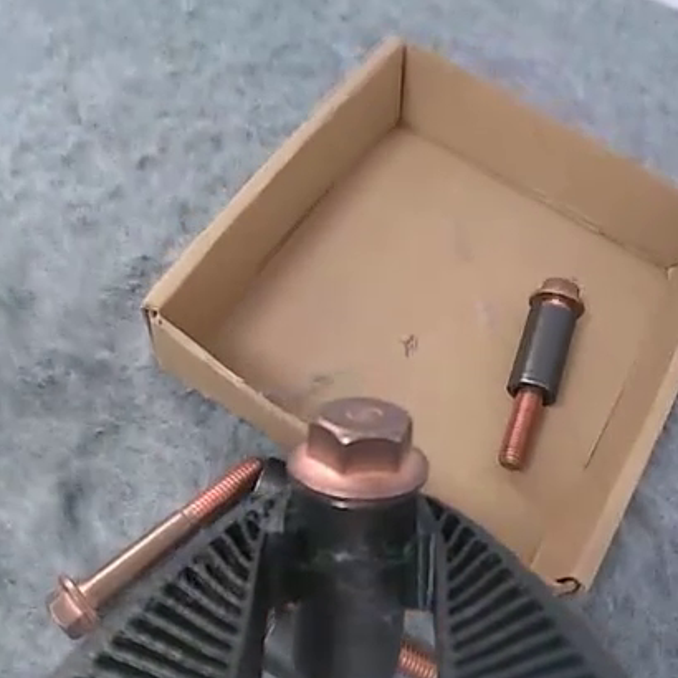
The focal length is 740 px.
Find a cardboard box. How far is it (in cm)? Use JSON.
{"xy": [374, 265], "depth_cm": 29.0}
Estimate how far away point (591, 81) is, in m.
0.352
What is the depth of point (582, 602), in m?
0.249
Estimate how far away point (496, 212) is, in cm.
30.8
